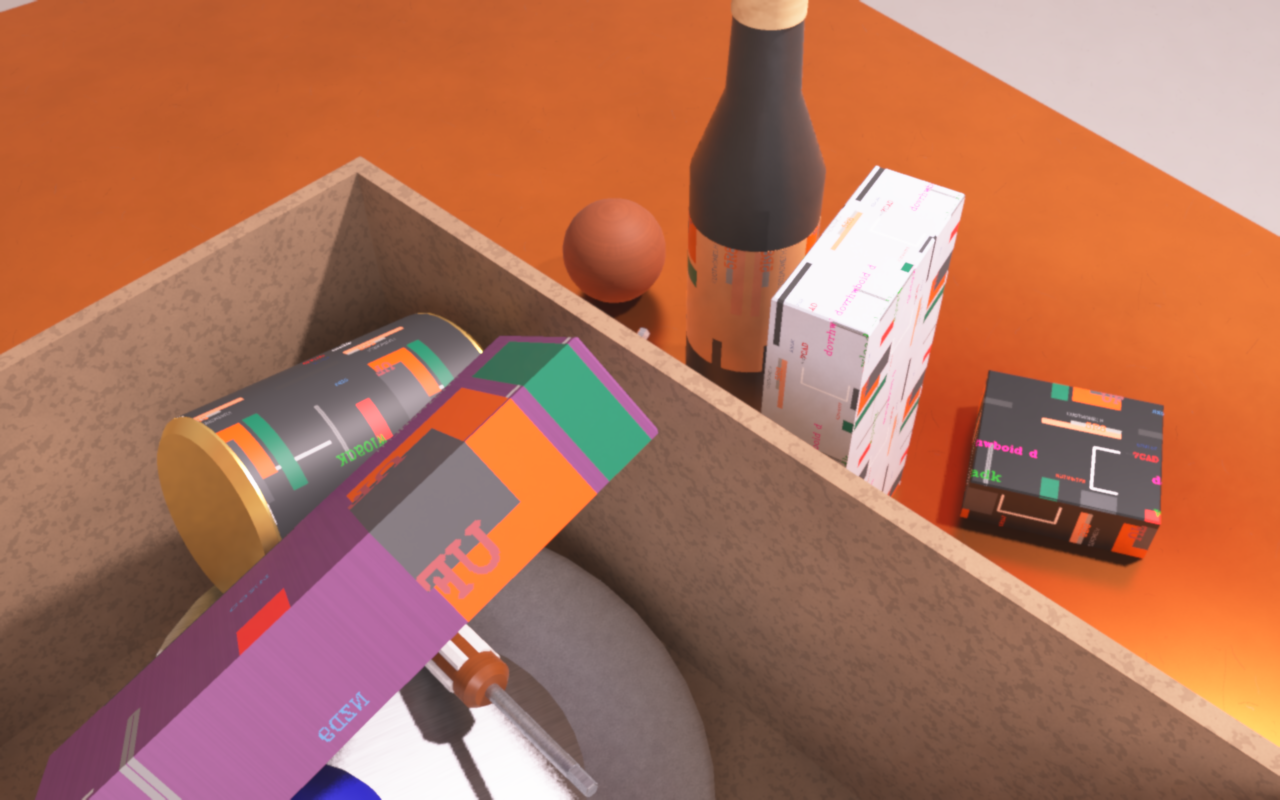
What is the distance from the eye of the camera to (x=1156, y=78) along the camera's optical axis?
80.05 inches

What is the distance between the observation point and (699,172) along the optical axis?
0.529 meters

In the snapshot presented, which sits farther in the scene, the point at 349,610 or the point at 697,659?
the point at 697,659

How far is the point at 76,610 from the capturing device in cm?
49.4

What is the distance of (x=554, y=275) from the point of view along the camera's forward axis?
0.702 m

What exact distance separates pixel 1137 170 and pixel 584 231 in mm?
362

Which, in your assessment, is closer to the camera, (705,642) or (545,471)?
(545,471)

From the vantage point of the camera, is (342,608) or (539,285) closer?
(342,608)

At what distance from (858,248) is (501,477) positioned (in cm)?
18.9

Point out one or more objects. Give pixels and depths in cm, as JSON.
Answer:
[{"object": "bottle", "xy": [751, 197], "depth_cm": 51.7}, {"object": "box", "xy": [1066, 464], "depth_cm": 56.6}]

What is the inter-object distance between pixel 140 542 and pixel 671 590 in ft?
0.717

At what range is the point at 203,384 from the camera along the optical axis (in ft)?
1.588

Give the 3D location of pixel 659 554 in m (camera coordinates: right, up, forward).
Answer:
(0.008, -0.061, 0.486)

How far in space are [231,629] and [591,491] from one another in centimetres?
10.3

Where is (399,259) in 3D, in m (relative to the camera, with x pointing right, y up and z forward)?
(-0.099, 0.058, 0.505)

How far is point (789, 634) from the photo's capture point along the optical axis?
0.448 metres

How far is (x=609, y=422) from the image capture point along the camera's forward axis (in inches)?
12.77

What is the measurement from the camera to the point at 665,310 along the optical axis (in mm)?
680
